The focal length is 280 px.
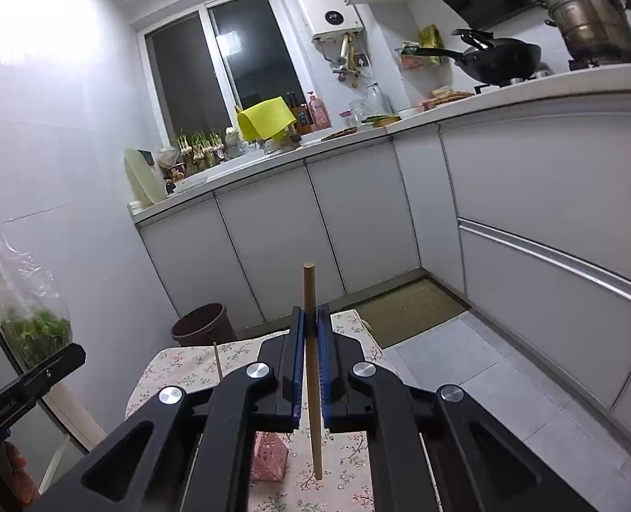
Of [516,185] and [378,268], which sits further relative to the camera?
[378,268]

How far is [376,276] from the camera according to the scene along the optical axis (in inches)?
51.43

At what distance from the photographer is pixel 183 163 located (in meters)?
1.541

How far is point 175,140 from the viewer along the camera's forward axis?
158.2cm

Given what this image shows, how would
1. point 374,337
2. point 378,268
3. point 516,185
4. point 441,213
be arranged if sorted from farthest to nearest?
point 378,268
point 374,337
point 441,213
point 516,185

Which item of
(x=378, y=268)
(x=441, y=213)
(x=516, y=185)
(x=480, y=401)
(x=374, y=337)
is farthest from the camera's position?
(x=378, y=268)

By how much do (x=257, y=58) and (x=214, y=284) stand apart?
4.886 feet

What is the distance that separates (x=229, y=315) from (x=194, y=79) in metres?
1.536

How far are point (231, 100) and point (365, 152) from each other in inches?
40.92

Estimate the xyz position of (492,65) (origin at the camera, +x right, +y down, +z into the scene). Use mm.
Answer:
(546, -574, 581)

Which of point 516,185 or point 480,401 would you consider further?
point 480,401

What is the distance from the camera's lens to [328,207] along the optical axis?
117.5 cm

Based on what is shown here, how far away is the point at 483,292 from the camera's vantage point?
2.753 ft

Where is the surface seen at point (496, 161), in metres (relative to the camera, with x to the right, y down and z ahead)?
(0.458, -0.235, 0.572)

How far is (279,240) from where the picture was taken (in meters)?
1.185

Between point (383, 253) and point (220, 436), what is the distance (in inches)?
50.06

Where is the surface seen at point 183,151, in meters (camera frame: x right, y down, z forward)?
(-0.812, -0.639, 1.516)

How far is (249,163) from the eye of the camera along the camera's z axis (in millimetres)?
1529

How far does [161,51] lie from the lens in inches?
54.35

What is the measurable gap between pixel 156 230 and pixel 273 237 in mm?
527

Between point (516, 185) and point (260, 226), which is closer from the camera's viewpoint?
point (516, 185)

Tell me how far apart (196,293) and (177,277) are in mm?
115

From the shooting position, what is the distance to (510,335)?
0.740 m
